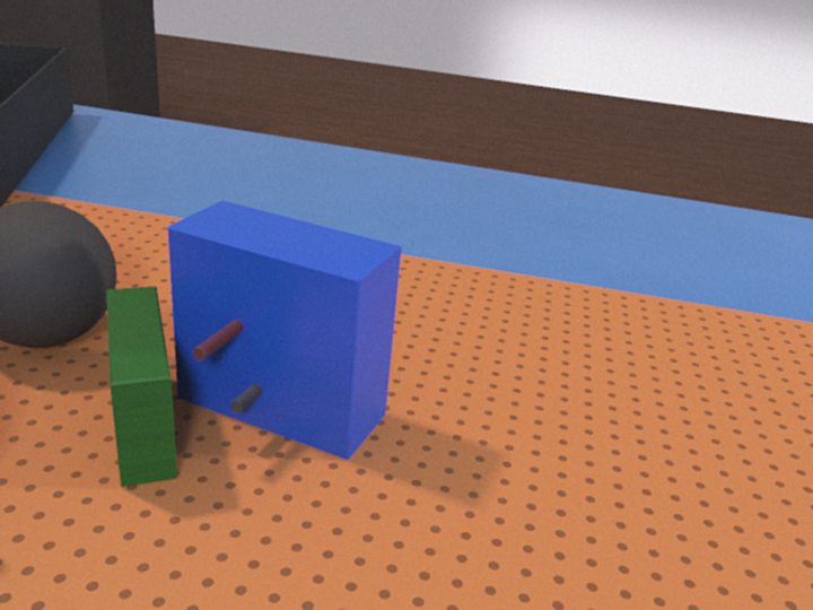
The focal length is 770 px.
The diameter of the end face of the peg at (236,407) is 0.5 cm.
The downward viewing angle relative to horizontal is 28 degrees.
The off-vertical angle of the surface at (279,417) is 0 degrees.
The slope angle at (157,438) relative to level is 90 degrees.
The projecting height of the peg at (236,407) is 1.3 cm.
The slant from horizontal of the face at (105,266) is 76 degrees.
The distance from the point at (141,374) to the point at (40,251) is 8.5 cm.
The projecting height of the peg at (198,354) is 2.2 cm.
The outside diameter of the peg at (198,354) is 0.5 cm.
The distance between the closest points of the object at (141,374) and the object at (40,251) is 1.8 cm.
